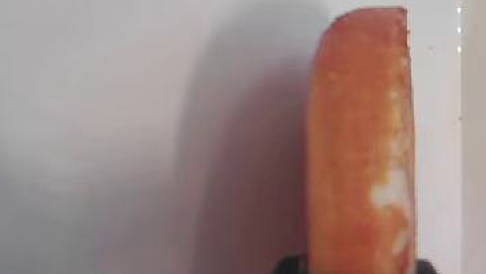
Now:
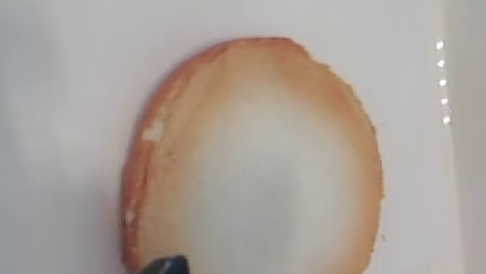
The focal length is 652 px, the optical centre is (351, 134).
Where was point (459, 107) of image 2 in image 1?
[473, 100]
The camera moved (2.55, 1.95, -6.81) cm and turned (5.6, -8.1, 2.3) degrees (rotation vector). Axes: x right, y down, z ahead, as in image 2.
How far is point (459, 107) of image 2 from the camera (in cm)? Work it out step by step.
Same point in image 1: (473, 100)
Lens distortion: small
Without the rotation = (473, 100) rotated by (-5.6, 8.1, -2.3) degrees = (571, 157)
Disparity in x = 571 - 459 = 112 px
Pixels from centre = 571 - 351 = 220 px
Depth = (focal length * move right - pixels from centre * move ahead) / disparity = (652 * 2.55 - 220 * (-6.81)) / 112 = (1662.6 - (-1498.2)) / 112 = 3160.8 / 112 = 28.2 cm
